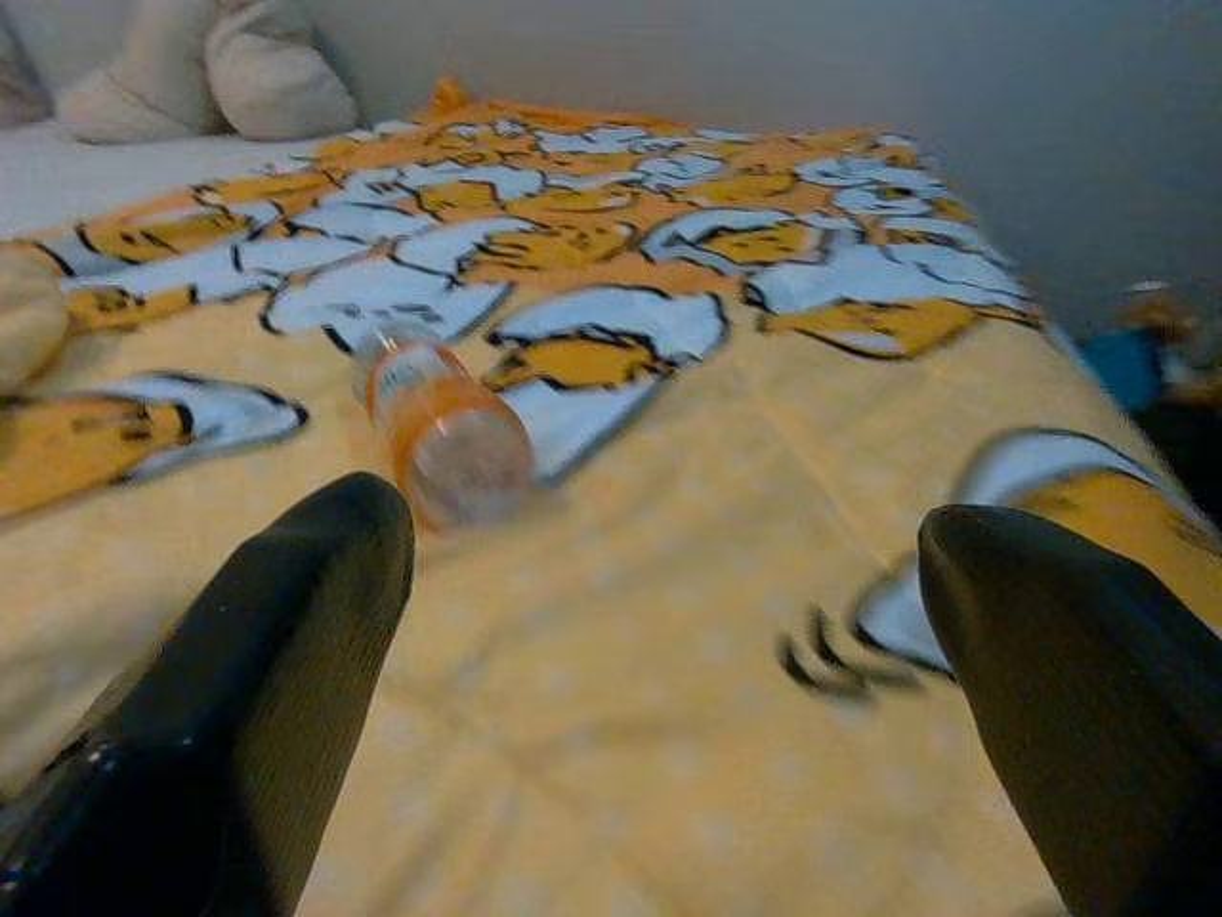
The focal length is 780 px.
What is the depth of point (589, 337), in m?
0.471
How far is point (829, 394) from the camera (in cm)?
40.5
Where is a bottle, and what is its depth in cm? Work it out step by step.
Pixel: (461, 444)
Endpoints: (390, 445), (497, 395)
Apparent size = sqrt((497 - 390)^2 + (445 - 395)^2) = 118 px
Real size: about 4.9 cm
Distance from the camera = focal length * real size / apparent size = 780 * 4.9 / 118 = 32.4 cm
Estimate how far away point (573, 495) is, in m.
0.333
